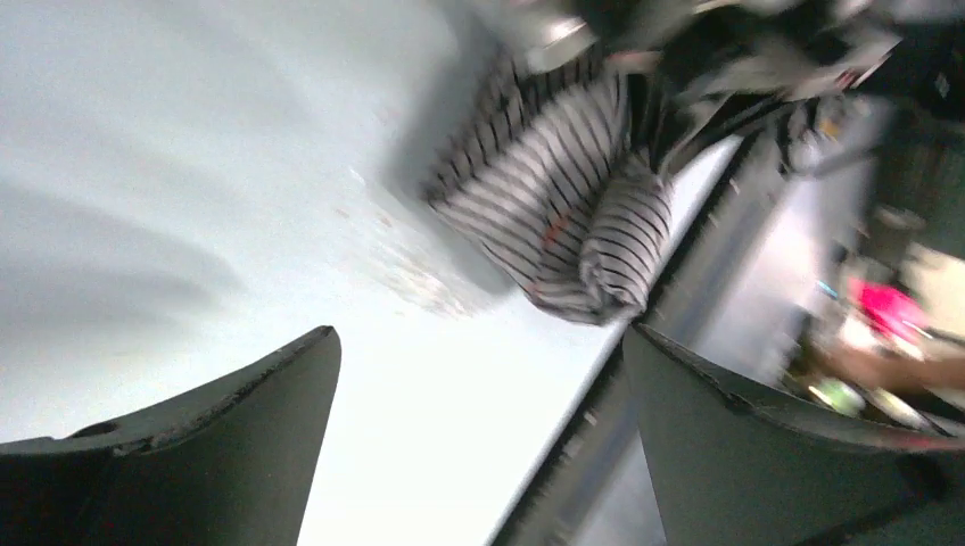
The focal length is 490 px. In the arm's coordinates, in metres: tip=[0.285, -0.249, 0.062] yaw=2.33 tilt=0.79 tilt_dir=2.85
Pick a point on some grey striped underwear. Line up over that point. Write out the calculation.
Grey striped underwear: at (554, 193)
Spot straight below the gripper: (382, 269)
Gap right in the image ~ 0.075 m
Gap up in the image ~ 0.016 m
Image right, in the arm's axes = (cos(yaw), sin(yaw)) = (cos(2.33), sin(2.33)) = (-0.688, 0.725)
Image up, in the arm's axes = (-sin(yaw), cos(yaw)) = (-0.725, -0.688)
Move = gap right * image right + gap up * image up = 0.075 * (-0.688, 0.725) + 0.016 * (-0.725, -0.688) = (-0.063, 0.043) m
Goal = tip + move = (0.285, -0.249) + (-0.063, 0.043) = (0.222, -0.206) m
Length of the move = sqrt((-0.063)**2 + 0.043**2) = 0.076 m
Lined up to begin with (within 0.02 m)? 0.076 >= 0.02, so no
